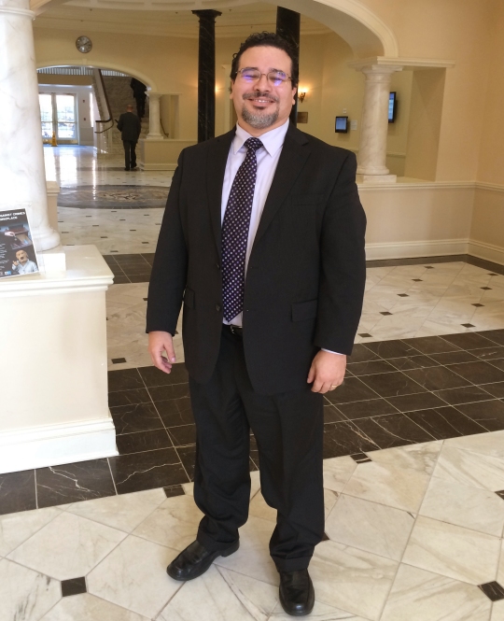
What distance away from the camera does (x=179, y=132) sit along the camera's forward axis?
724 inches

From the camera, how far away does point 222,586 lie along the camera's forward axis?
235cm

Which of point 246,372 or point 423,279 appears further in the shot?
point 423,279

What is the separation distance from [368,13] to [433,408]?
5124 mm

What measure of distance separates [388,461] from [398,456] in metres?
0.09

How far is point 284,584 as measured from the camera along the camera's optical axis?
2.27 metres

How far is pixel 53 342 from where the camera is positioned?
120 inches

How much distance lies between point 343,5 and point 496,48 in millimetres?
2133

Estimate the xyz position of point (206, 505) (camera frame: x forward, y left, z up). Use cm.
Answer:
(238, 17, -73)

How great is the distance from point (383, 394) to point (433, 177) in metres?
4.95

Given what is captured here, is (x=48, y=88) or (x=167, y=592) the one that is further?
(x=48, y=88)

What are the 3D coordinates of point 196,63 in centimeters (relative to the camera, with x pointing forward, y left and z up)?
(1766, 154, 687)

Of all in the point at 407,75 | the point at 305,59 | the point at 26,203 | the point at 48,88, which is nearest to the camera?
the point at 26,203

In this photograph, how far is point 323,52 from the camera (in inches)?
575

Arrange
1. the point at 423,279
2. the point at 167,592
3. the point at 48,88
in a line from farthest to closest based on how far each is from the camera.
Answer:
the point at 48,88 → the point at 423,279 → the point at 167,592

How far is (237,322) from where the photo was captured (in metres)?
2.05

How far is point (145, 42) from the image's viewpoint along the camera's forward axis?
1707cm

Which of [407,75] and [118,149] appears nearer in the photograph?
[407,75]

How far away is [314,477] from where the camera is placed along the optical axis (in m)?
2.19

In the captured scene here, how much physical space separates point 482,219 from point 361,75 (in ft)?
18.1

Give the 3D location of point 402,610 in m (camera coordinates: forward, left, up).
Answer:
(2.28, -0.54, -1.07)

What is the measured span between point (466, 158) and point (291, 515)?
7200mm

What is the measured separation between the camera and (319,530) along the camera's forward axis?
88.5 inches
